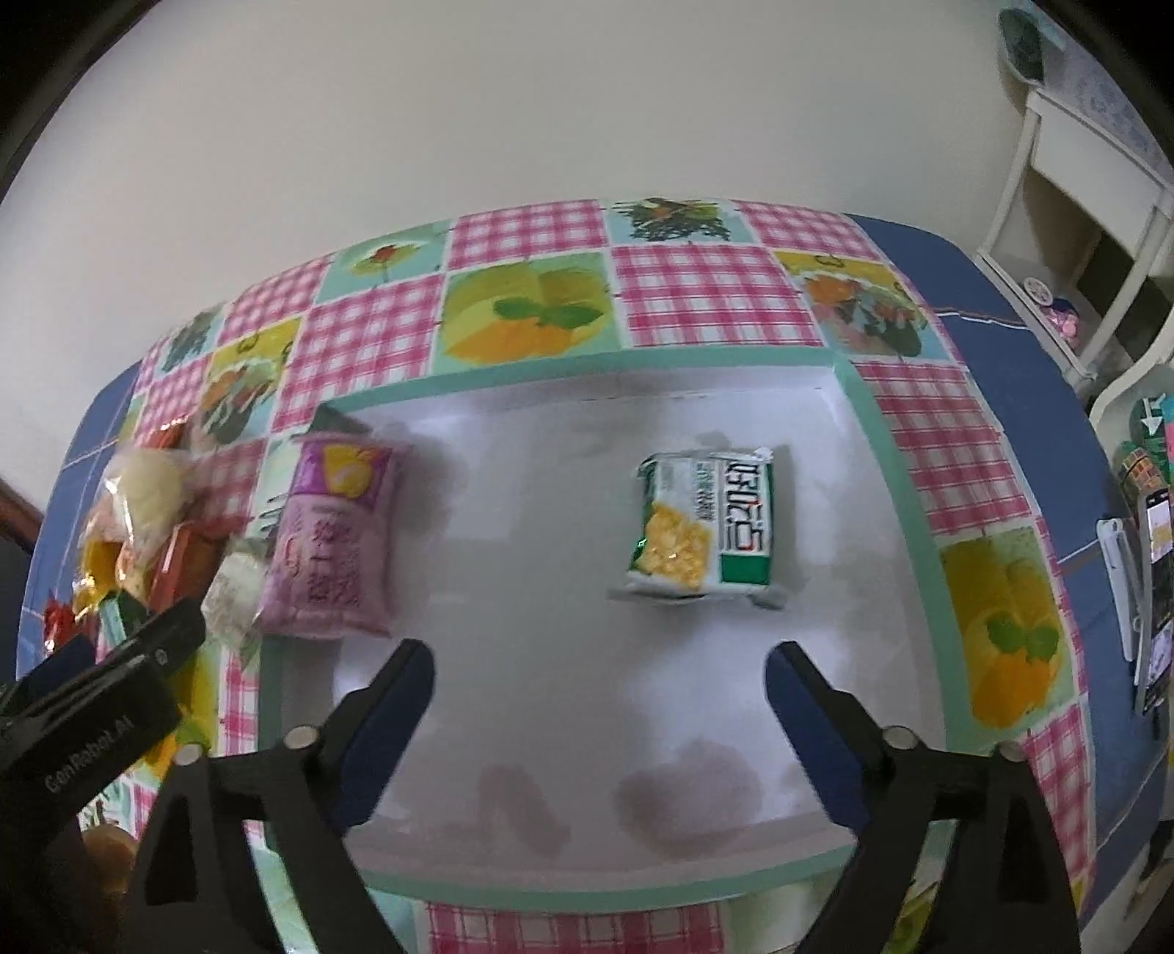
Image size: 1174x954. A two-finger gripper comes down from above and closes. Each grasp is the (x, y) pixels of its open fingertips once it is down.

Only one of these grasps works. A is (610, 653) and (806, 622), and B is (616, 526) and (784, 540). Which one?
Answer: B

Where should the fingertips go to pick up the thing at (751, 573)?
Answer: [[605, 543], [788, 529]]

